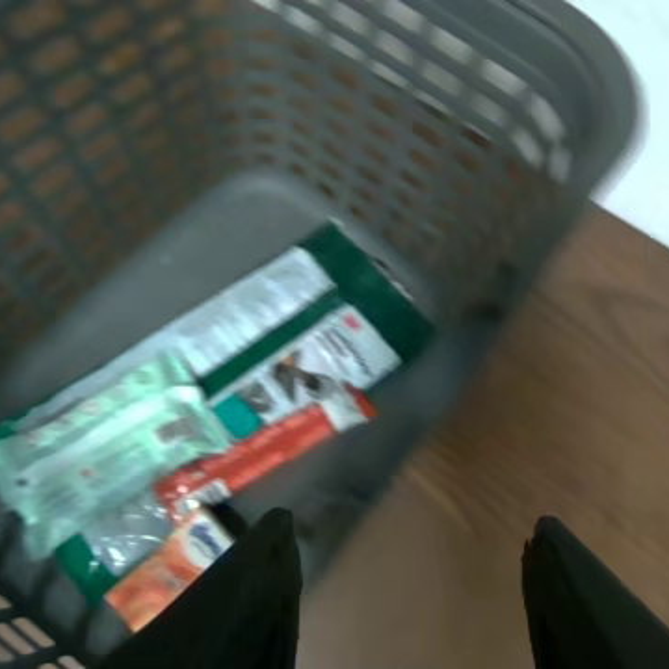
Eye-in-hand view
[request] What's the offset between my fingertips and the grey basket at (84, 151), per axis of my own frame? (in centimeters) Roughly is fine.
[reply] left by 21 centimeters; up by 1 centimeter; forward by 32 centimeters
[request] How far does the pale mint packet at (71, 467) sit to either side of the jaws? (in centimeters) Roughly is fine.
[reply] left by 22 centimeters
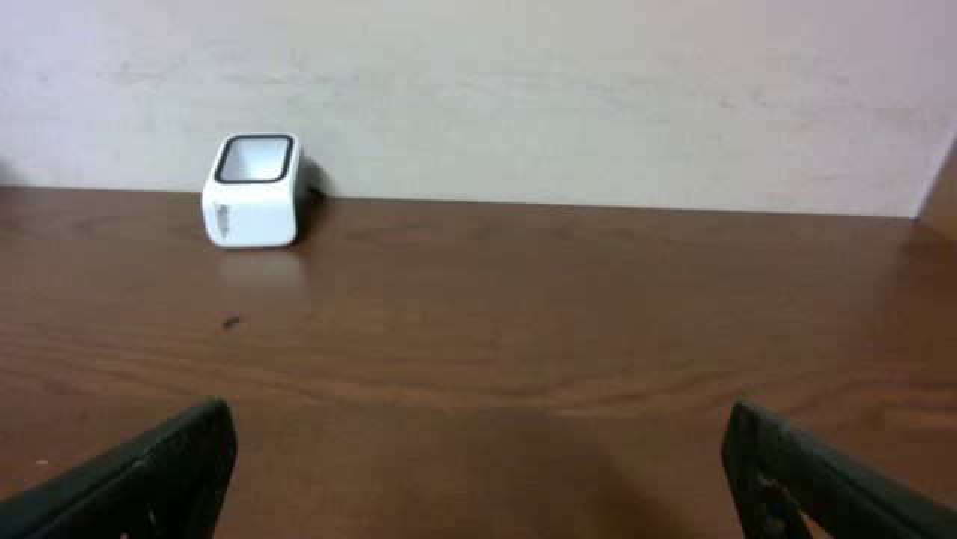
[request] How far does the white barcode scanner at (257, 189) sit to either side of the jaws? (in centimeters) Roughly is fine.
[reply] left by 21 centimeters
